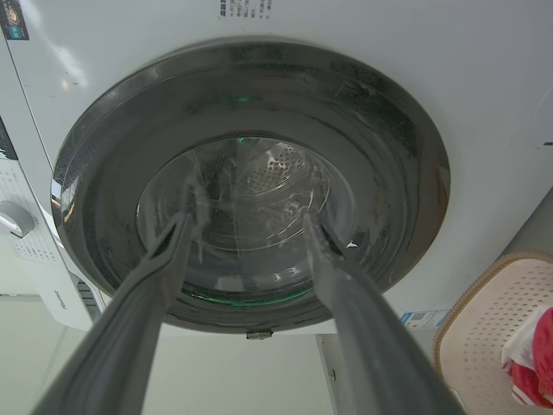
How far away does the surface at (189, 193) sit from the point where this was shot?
about 0.400 m
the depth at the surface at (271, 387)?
about 1.366 m
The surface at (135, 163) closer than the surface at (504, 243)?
yes
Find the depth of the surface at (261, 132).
about 0.300 m
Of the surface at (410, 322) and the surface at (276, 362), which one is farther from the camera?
the surface at (276, 362)
